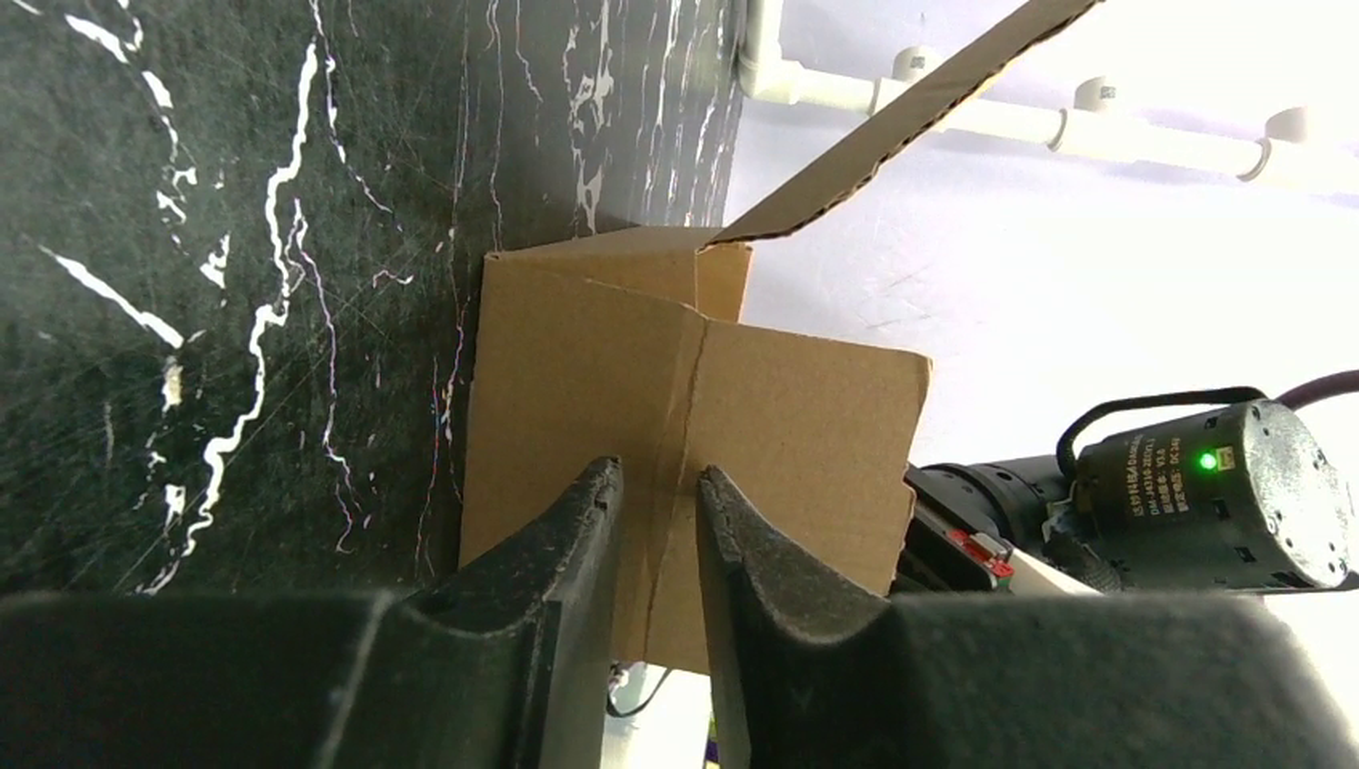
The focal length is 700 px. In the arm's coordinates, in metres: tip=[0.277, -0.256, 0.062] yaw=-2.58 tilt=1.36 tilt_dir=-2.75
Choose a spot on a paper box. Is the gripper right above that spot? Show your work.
Paper box: pixel (625, 372)
Going straight down, the gripper lands at: (439, 429)
Offset right in the picture: about 0.019 m
Offset up in the picture: about 0.008 m
Picture right, in the arm's axes = (cos(yaw), sin(yaw)) = (cos(-2.58), sin(-2.58)) = (-0.846, -0.533)
Picture up, in the arm's axes = (-sin(yaw), cos(yaw)) = (0.533, -0.846)
Move = offset right * picture right + offset up * picture up = 0.019 * (-0.846, -0.533) + 0.008 * (0.533, -0.846) = (-0.012, -0.017) m
Goal = tip + move = (0.277, -0.256) + (-0.012, -0.017) = (0.265, -0.273) m
Distance to move = sqrt((-0.012)^2 + (-0.017)^2) = 0.021 m
Lined up (within 0.02 m)? 0.021 >= 0.02, so no
